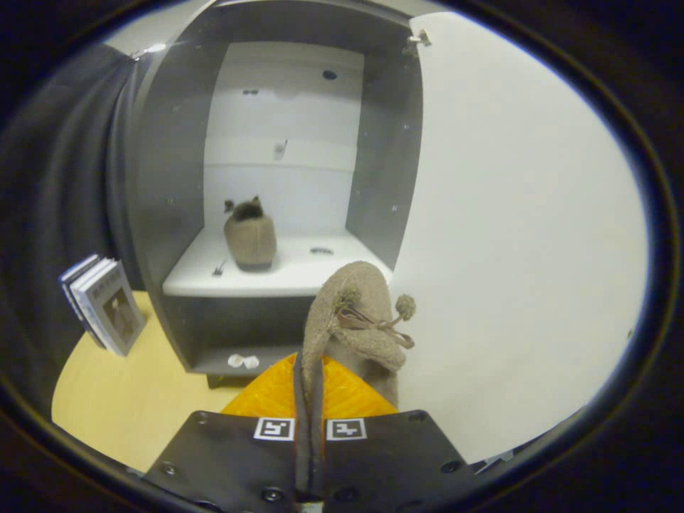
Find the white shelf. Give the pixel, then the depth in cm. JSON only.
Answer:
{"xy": [307, 274], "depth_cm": 31.5}

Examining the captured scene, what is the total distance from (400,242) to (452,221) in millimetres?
108

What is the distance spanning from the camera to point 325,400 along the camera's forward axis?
0.278ft

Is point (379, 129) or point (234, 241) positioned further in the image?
point (379, 129)

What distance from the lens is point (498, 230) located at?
0.597 ft

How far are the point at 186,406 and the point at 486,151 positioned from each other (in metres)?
0.672

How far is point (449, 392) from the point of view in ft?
0.694

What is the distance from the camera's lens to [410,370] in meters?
0.286

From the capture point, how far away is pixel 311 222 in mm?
542

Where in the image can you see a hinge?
(419,40)

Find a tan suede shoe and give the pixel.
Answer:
(350, 321)

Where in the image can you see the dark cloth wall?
(44, 199)

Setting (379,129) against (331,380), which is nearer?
(331,380)

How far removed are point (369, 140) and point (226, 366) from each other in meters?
0.565

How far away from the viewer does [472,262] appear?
8.35 inches

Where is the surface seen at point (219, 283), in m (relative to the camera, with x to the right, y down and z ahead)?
(-0.154, 0.039, 0.265)

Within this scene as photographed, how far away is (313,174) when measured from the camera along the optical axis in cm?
49.0

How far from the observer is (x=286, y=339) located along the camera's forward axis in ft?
1.412

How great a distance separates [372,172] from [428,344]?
35.0 centimetres

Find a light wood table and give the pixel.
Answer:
(129, 400)

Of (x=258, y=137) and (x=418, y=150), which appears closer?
(x=418, y=150)

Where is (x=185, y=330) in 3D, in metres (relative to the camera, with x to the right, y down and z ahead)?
(-0.257, 0.142, 0.306)
